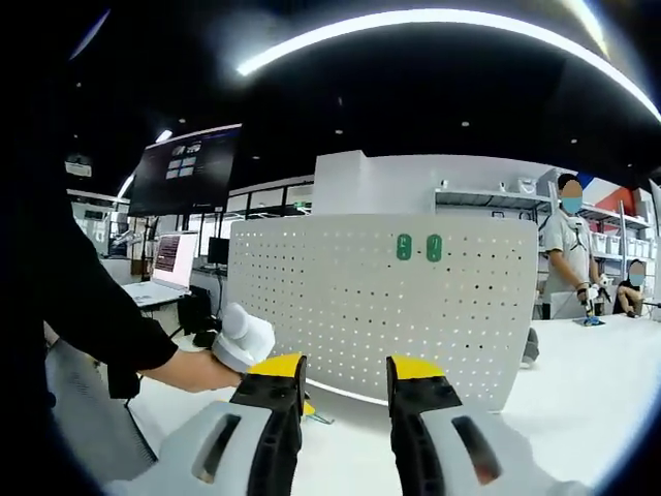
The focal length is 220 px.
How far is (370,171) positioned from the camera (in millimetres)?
3017

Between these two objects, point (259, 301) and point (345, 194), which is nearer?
point (259, 301)

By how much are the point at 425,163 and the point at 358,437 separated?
308.3 cm

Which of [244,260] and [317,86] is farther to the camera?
[317,86]

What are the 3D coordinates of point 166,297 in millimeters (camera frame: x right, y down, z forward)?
(-610, 153, 578)

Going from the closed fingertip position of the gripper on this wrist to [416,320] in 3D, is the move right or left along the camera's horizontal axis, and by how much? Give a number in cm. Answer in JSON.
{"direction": "right", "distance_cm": 11.7}

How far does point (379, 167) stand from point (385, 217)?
2878mm

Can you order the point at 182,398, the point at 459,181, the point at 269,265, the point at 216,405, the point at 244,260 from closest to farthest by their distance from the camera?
the point at 216,405 → the point at 182,398 → the point at 269,265 → the point at 244,260 → the point at 459,181

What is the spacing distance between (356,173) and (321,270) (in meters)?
2.739

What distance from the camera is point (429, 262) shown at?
34.0 cm

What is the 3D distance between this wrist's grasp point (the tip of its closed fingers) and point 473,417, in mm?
88

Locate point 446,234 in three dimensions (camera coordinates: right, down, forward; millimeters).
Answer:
(173, -32, 329)

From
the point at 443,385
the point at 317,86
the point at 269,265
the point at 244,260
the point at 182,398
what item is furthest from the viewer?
the point at 317,86

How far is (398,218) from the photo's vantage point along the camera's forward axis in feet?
1.201

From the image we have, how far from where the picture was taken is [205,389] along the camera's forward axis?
0.646 ft

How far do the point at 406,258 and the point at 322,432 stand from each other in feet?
1.080

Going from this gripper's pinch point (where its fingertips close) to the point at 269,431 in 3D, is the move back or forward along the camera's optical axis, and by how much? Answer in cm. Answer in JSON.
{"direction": "back", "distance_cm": 8.2}

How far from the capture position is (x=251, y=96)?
1.974 metres

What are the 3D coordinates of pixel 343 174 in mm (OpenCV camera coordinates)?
(36, -1124, 2974)

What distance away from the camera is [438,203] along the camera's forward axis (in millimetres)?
2394

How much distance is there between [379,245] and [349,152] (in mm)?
2977

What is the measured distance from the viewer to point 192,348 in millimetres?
472

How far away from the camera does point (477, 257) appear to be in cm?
30.5

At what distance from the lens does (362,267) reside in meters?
0.391

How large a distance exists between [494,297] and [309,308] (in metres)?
0.349

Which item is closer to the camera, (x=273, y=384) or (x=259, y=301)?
(x=273, y=384)

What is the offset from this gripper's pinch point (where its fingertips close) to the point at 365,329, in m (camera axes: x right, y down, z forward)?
(0.033, 0.083, 0.255)
